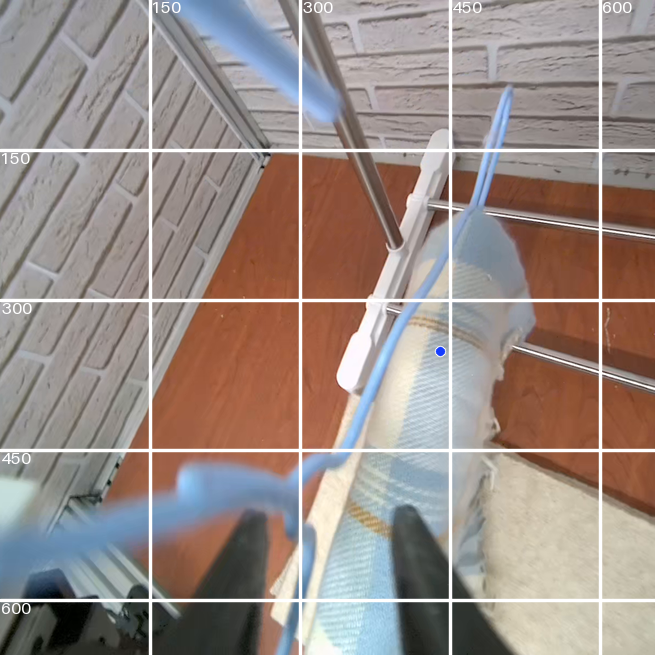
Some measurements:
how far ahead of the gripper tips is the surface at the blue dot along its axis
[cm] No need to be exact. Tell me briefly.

14 centimetres more.

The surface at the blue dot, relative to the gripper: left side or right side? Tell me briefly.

Right, as far as I can tell.

